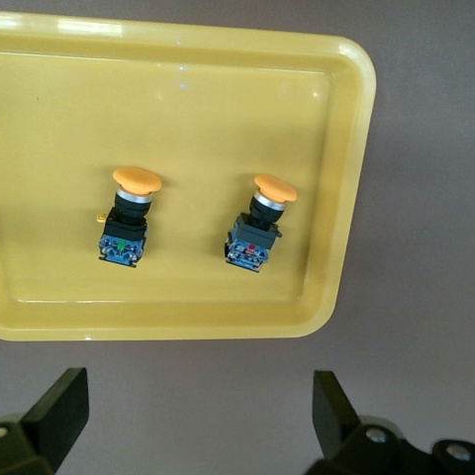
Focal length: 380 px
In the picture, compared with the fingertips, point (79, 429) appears lower.
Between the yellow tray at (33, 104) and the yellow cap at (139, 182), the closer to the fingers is the yellow cap.
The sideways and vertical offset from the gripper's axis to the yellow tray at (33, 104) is 141 mm left and 148 mm up.
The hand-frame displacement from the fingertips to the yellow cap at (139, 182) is 59 mm left, 88 mm up and 148 mm forward.
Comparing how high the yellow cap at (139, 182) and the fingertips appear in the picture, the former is higher.
